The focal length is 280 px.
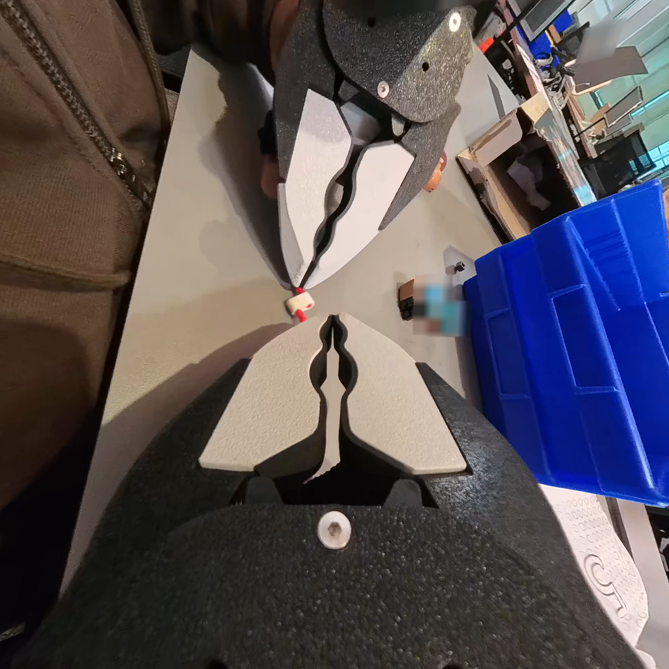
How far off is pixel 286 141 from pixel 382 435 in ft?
0.441

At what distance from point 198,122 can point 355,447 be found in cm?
21.0

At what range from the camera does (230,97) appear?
194 millimetres

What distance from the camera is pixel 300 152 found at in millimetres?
134

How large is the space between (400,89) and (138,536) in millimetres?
184

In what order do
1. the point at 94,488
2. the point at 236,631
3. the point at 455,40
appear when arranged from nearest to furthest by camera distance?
the point at 236,631 < the point at 94,488 < the point at 455,40

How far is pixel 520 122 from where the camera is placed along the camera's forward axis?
0.406m

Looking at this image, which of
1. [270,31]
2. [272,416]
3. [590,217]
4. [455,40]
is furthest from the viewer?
[590,217]

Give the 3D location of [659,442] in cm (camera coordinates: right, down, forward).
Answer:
(39.7, 13.2, 34.3)

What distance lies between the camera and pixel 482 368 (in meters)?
0.273

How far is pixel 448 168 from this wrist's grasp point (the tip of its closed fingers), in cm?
36.0

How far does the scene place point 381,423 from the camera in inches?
2.93

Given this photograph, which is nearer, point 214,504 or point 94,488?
point 214,504

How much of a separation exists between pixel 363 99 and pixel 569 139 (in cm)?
303.6

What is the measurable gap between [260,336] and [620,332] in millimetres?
496

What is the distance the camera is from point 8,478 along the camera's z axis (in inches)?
3.71

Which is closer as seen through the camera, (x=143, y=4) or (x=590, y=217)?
(x=143, y=4)

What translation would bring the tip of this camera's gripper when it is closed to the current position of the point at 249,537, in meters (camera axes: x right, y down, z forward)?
(-0.014, 0.044, -0.096)

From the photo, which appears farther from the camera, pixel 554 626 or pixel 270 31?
pixel 270 31

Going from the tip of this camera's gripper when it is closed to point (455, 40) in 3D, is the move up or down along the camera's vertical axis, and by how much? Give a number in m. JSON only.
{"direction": "up", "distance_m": 0.126}

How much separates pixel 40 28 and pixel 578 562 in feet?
1.409

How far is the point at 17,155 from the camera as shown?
0.305ft

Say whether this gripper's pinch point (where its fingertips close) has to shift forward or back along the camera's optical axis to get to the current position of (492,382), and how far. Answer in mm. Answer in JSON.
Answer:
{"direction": "forward", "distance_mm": 115}

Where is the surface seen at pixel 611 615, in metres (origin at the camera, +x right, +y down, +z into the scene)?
(0.209, 0.212, 0.212)

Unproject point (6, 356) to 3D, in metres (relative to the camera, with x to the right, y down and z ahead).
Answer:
(-0.099, 0.007, 0.085)

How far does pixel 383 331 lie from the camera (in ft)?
0.719

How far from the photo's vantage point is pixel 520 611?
41 millimetres
